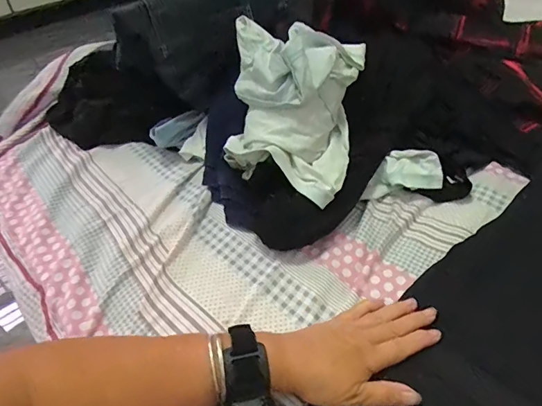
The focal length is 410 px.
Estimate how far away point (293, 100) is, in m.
0.456
